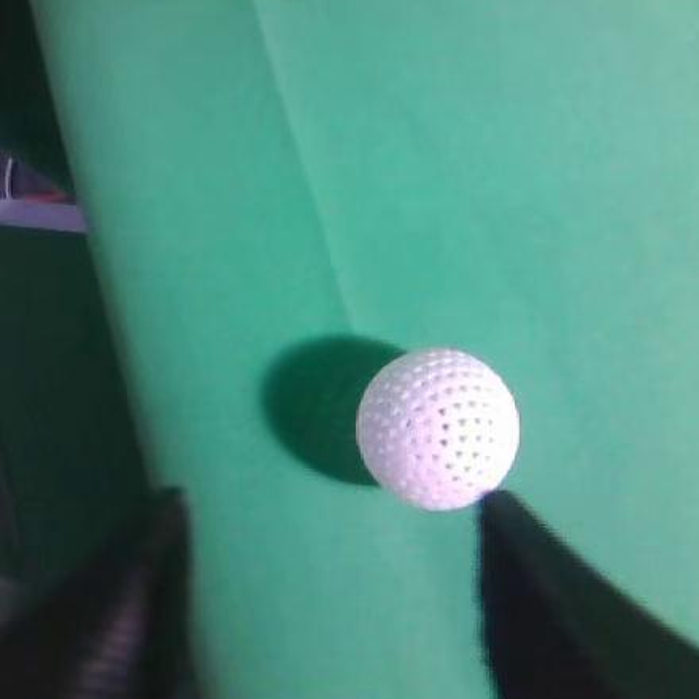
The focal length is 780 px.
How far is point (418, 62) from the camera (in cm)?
23.8
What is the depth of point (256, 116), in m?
0.232
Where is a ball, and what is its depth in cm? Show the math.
Pixel: (440, 428)
Opposite edges: (356, 429), (518, 429)
Size in the image = 518 − 356 = 162 px
True size ≈ 4.0 cm
Depth = focal length × true size / size in the image = 780 × 4.0 / 162 = 19.3 cm
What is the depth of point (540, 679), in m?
0.088
